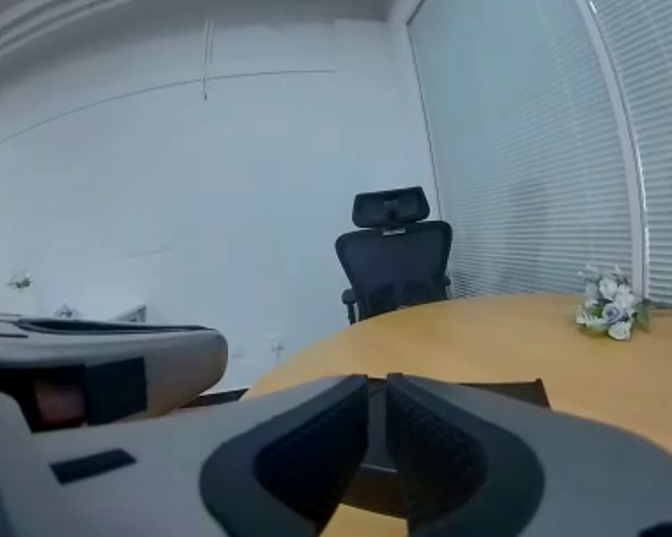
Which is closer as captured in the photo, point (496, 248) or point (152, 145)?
point (496, 248)

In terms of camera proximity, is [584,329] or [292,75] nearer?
[584,329]

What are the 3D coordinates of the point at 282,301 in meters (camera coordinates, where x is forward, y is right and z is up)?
(1.642, -0.330, -0.200)

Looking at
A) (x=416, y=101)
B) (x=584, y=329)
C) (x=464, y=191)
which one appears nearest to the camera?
(x=584, y=329)

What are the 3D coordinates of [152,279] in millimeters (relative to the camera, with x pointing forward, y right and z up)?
(1539, -1134, -85)

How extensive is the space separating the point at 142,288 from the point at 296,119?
4.673ft

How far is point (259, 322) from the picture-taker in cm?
164.1

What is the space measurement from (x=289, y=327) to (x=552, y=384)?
1499mm

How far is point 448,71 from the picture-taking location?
1.089m

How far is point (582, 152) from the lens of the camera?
0.559 m

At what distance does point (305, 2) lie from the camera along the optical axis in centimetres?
146.0

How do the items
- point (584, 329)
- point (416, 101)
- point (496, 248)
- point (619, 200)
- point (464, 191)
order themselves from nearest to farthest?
point (584, 329) < point (619, 200) < point (496, 248) < point (464, 191) < point (416, 101)

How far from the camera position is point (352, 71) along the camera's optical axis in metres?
1.544

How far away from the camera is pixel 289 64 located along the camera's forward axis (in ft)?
4.909

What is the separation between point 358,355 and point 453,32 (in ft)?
4.923

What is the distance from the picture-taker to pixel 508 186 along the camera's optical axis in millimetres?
911

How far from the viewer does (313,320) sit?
168.1 centimetres

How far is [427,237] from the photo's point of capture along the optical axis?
1066 mm

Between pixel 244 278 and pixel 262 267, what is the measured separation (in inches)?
4.92

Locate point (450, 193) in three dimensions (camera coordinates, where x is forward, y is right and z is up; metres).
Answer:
(1.330, 0.616, 0.408)

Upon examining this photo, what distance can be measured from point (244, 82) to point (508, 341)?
1919 millimetres

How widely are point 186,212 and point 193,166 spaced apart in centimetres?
27.8

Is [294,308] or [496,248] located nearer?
[496,248]
